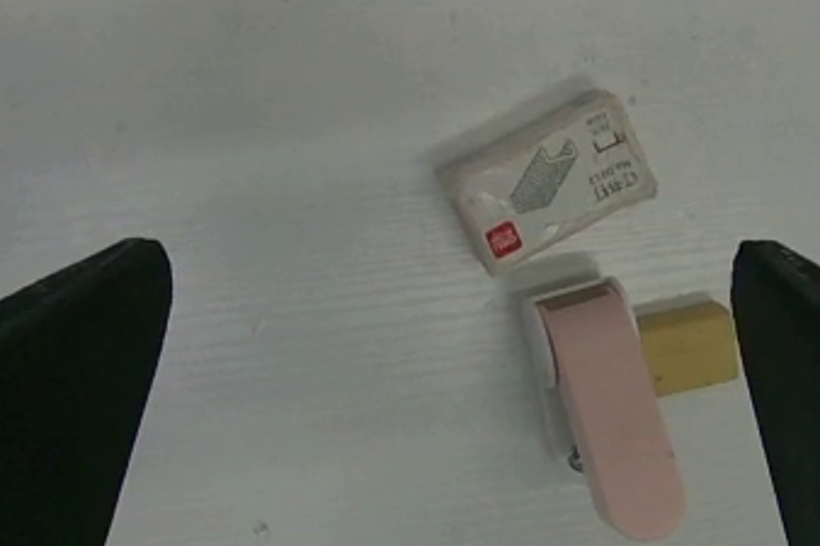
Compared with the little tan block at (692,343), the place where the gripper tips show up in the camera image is higher.
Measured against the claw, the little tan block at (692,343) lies right.
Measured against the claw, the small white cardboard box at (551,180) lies right.
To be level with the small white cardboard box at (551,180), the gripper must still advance 7.6 cm.
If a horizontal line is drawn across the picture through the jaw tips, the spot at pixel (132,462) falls below it.
